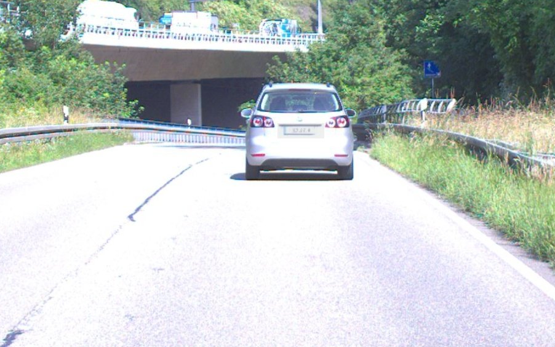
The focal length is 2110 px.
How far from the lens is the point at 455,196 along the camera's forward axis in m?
27.2

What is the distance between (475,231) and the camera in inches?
828

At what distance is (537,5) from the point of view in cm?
5086

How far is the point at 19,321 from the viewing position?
1344 cm

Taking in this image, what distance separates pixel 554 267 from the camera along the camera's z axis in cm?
1716

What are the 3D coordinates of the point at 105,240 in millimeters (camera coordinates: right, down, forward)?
(-1634, 631, 20053)

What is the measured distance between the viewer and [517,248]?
758 inches

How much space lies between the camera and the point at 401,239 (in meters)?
20.1

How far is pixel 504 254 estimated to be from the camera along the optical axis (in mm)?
18525

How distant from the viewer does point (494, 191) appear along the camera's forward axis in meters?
23.8
